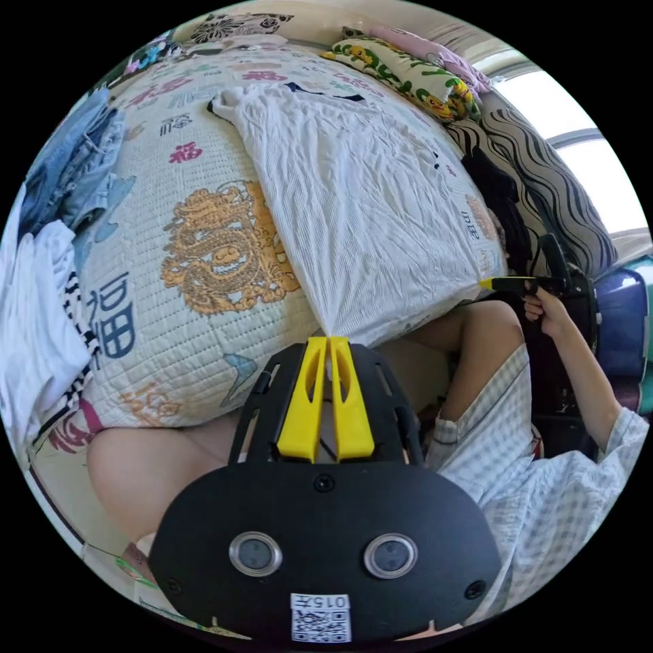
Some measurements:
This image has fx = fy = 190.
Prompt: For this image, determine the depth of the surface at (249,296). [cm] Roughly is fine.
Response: approximately 16 cm

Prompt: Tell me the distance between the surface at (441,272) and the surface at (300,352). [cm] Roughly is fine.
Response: approximately 27 cm

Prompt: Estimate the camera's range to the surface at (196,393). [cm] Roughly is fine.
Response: approximately 15 cm

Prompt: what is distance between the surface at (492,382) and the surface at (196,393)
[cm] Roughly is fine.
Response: approximately 44 cm

